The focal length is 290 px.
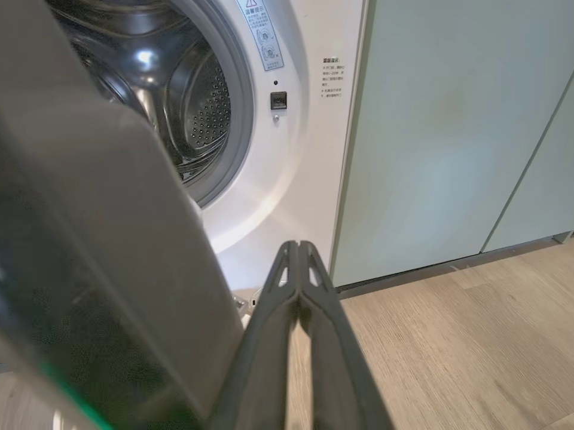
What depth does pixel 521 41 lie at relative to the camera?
392 mm

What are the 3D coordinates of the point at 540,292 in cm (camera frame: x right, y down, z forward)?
(66.9, 20.6, 73.1)

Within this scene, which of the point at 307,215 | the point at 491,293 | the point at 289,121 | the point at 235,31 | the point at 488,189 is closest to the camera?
the point at 235,31

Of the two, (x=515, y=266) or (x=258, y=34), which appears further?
(x=515, y=266)

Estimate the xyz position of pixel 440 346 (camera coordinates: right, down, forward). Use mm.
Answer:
(331, 285, 620)

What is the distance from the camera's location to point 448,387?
55.0cm

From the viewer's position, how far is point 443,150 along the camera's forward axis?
479 millimetres

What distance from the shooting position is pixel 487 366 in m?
0.578

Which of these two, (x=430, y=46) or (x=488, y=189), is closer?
(x=430, y=46)

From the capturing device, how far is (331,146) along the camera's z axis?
0.417 metres

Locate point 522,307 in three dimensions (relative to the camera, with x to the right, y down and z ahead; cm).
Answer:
(58.4, 23.2, 69.3)

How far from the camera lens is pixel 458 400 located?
532mm

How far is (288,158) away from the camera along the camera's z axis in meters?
0.424

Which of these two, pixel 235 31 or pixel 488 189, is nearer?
pixel 235 31

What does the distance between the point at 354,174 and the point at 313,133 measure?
107 mm

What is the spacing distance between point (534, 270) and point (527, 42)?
67.5 centimetres

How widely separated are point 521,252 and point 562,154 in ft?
1.272

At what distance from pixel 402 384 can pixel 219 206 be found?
1.580ft

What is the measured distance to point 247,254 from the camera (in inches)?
19.99

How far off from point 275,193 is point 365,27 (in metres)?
0.247

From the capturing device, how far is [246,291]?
0.569 m

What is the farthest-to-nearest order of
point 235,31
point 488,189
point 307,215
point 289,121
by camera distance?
point 488,189, point 307,215, point 289,121, point 235,31

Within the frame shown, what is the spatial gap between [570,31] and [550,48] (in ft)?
0.127
